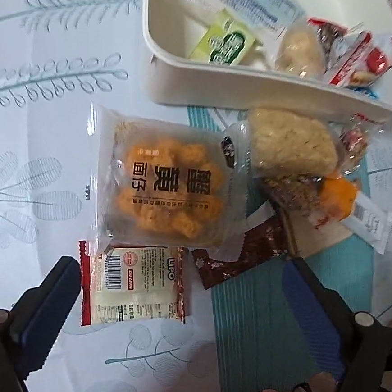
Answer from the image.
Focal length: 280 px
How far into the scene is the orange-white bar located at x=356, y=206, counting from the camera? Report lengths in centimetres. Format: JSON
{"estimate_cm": 25.2}

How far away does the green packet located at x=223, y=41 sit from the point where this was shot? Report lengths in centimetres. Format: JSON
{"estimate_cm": 21.8}

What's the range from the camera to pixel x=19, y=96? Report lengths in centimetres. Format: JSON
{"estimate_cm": 19.0}

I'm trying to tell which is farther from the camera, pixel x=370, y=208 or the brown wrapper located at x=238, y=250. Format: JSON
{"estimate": "pixel x=370, y=208"}

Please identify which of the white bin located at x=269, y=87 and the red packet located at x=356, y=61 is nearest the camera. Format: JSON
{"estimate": "white bin"}

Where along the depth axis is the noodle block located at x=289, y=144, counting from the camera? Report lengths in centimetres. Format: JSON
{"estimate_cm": 21.4}

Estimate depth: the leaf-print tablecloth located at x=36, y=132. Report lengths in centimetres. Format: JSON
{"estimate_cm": 19.5}

